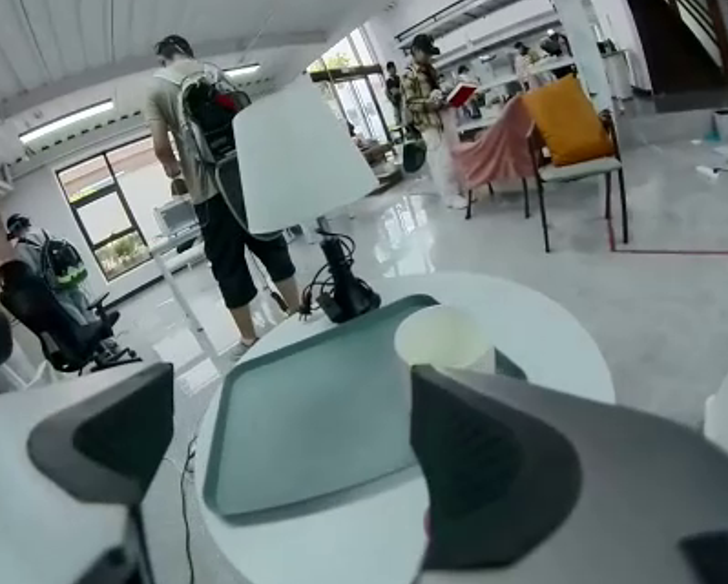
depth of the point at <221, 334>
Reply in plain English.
Seen from the camera, the point at <221, 334> lies at a depth of 75.7 inches.
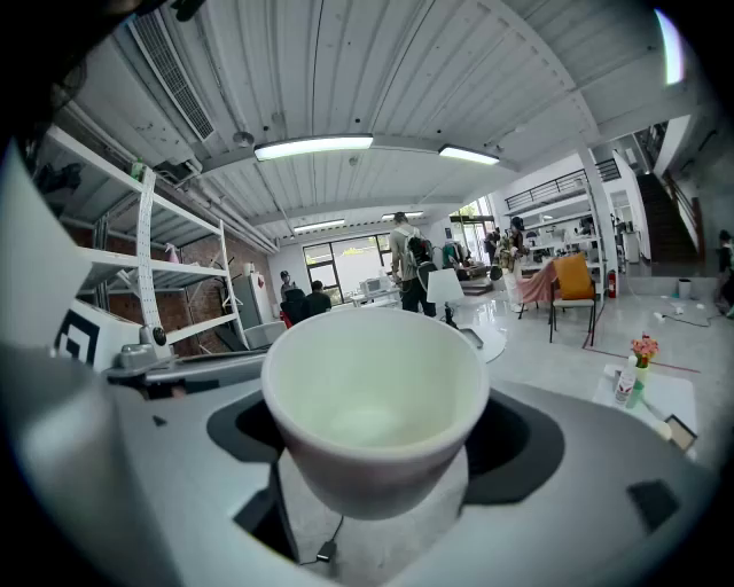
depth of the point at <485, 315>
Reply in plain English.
Seen from the camera, the point at <485, 315> lies at a depth of 107.9 inches.
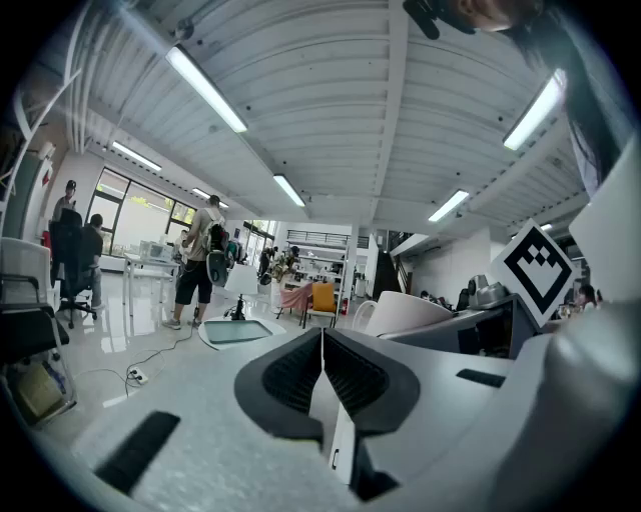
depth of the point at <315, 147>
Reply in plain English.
Seen from the camera, the point at <315, 147> lies at a depth of 79.6 inches.
